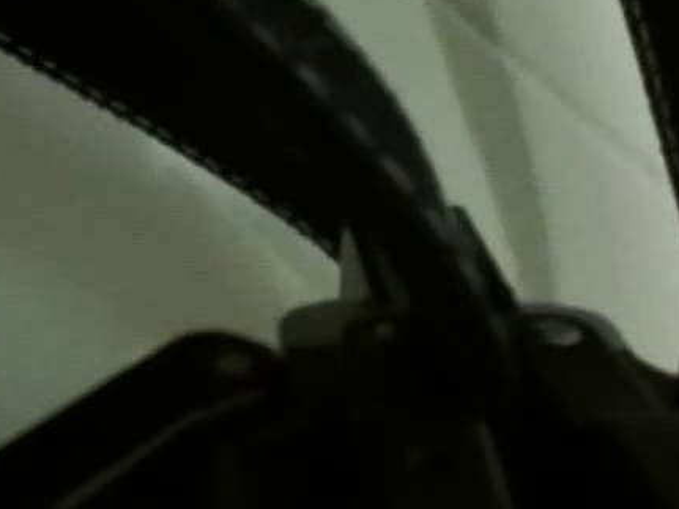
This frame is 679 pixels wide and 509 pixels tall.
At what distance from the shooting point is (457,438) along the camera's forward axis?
0.10m

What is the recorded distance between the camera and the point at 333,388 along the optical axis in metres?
0.12

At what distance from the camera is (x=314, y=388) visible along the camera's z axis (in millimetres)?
127

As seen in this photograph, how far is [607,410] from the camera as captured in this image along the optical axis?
0.371ft

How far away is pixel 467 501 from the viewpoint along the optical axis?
0.10 meters

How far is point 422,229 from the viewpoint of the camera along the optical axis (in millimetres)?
120

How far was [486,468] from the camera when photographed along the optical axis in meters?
0.10

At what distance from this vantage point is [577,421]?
11.3 cm

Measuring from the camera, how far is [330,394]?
12.5 cm
